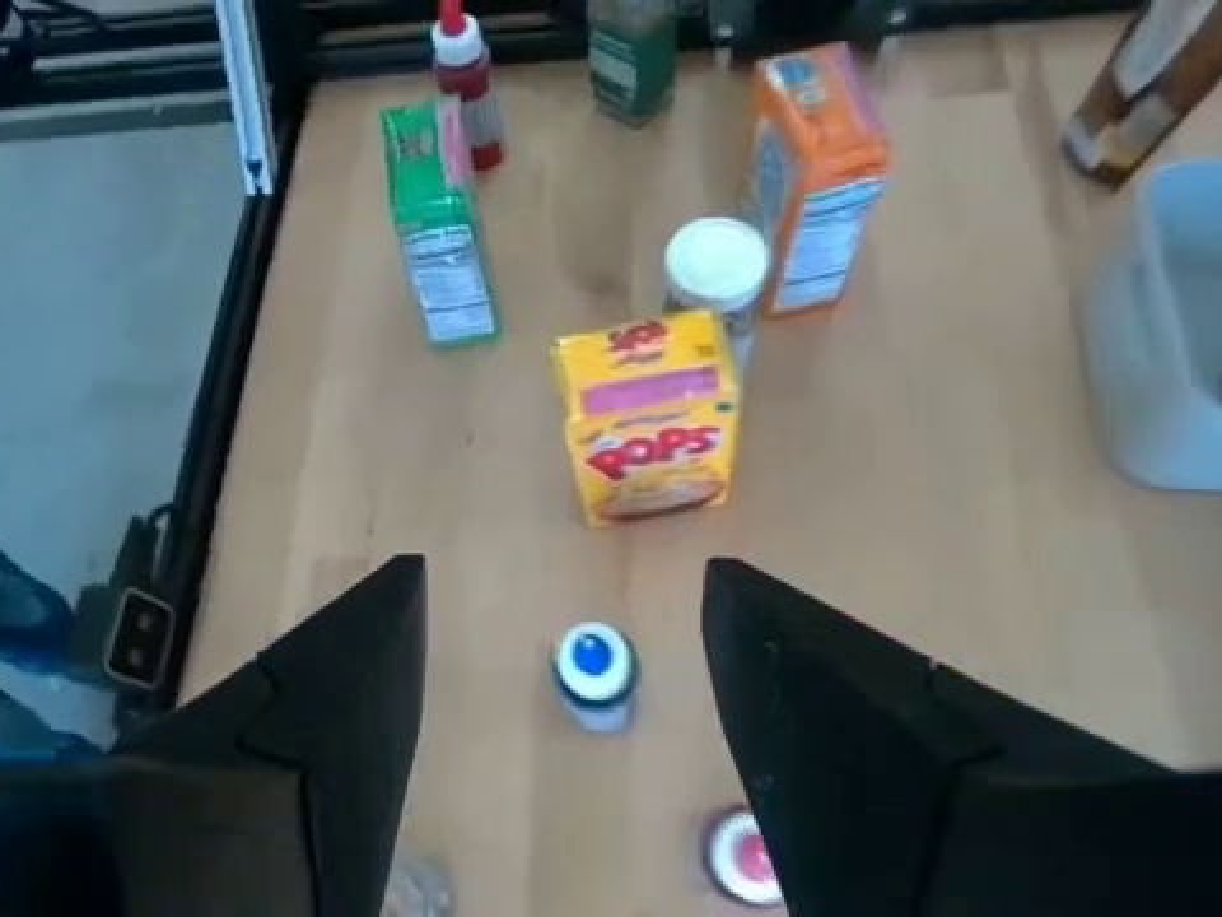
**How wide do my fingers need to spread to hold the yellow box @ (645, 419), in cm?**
Approximately 7.1 cm

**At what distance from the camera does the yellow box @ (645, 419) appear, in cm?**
Approximately 33.9 cm

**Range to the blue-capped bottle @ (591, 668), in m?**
Approximately 0.309 m

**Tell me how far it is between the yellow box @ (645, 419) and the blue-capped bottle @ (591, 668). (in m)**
Approximately 0.103 m

